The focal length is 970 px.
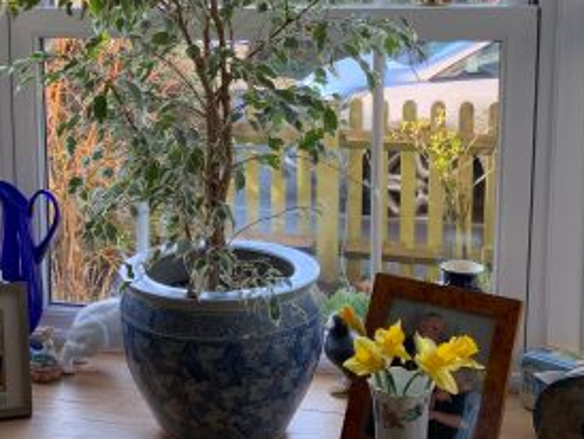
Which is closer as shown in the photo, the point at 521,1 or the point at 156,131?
the point at 156,131

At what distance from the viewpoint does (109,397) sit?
1.74m

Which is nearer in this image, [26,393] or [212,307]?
[212,307]

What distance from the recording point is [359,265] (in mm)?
1812

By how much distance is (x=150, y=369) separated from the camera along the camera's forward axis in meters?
1.47

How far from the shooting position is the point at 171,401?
58.4 inches

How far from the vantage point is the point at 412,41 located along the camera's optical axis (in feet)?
4.67

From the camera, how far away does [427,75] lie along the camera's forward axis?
1713 mm

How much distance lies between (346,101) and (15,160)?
668mm

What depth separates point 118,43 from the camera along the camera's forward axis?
5.86 ft

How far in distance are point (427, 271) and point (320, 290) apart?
0.20 meters

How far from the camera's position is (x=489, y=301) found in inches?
58.5

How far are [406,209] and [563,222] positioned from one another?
0.26 m

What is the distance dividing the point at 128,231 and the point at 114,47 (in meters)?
0.36

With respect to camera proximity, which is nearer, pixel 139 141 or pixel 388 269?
pixel 139 141

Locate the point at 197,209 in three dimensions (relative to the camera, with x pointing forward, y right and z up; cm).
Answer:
(135, -13, 1)

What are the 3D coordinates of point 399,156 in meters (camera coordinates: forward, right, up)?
(1.75, 0.19, 0.11)

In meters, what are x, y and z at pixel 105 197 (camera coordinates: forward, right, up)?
(1.38, -0.27, 0.03)

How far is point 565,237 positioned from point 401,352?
480 millimetres

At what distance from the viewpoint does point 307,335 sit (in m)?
1.48

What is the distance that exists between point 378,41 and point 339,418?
65 centimetres
